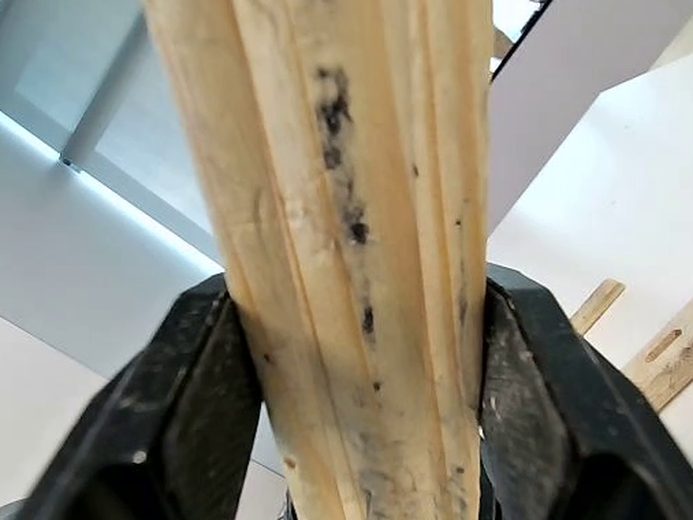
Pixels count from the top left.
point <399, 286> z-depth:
6.4 cm.
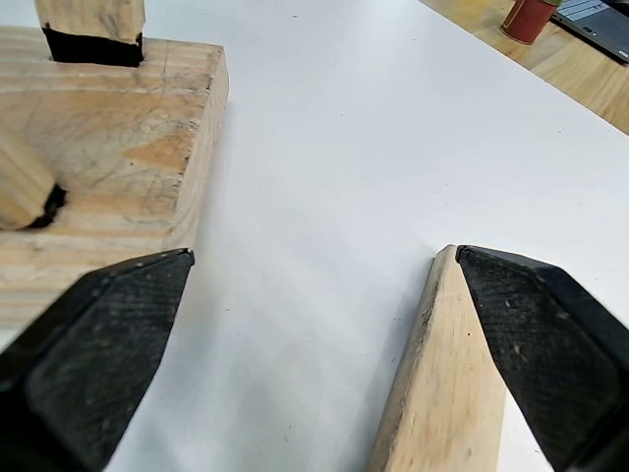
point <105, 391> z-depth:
6.1 cm.
